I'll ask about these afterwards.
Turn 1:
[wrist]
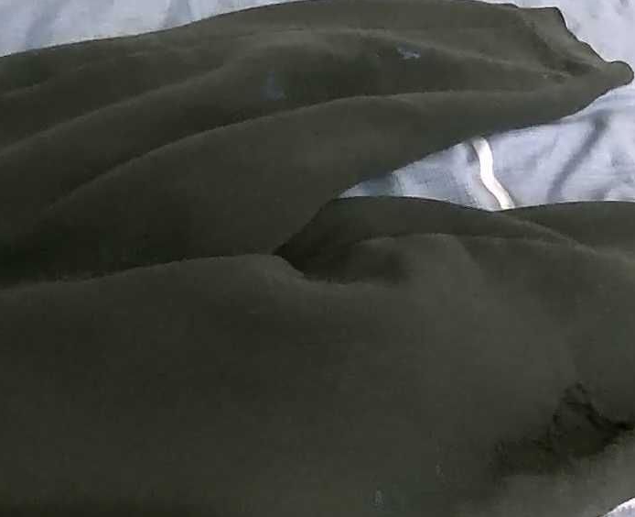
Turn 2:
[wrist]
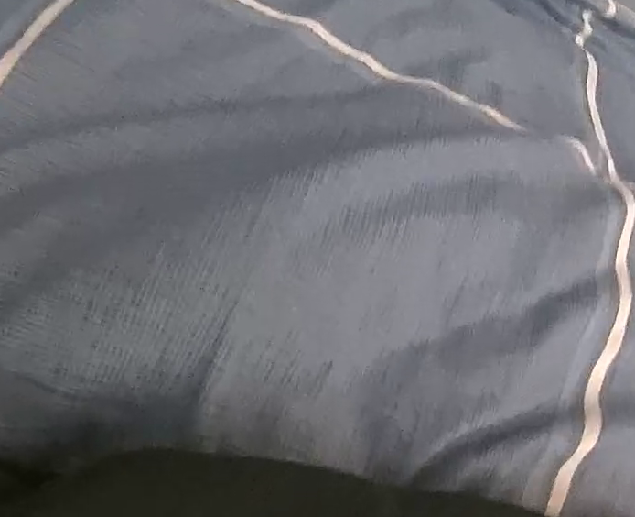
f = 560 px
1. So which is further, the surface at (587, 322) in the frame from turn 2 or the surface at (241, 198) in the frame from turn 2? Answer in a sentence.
Between the surface at (587, 322) in the frame from turn 2 and the surface at (241, 198) in the frame from turn 2, the one lying at greater depth is the surface at (587, 322) in the frame from turn 2.
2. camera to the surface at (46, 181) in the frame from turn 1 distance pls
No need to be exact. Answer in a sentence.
From where the picture was taken, the surface at (46, 181) in the frame from turn 1 is about 208 mm away.
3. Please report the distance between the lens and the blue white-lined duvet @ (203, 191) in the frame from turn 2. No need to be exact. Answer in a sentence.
The blue white-lined duvet @ (203, 191) in the frame from turn 2 is at a depth of 213 mm.
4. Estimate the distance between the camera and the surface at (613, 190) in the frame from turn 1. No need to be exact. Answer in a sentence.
From where the picture was taken, the surface at (613, 190) in the frame from turn 1 is about 302 mm away.
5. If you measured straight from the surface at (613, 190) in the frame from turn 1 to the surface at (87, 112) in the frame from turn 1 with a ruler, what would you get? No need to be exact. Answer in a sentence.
The direct distance between the surface at (613, 190) in the frame from turn 1 and the surface at (87, 112) in the frame from turn 1 works out to 283 mm.
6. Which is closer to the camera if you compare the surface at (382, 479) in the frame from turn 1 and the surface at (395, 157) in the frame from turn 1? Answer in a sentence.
Of the surface at (382, 479) in the frame from turn 1 and the surface at (395, 157) in the frame from turn 1, the camera is closer to the surface at (382, 479) in the frame from turn 1.
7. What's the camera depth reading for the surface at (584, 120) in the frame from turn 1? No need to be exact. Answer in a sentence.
From the lens, the surface at (584, 120) in the frame from turn 1 is about 338 mm away.
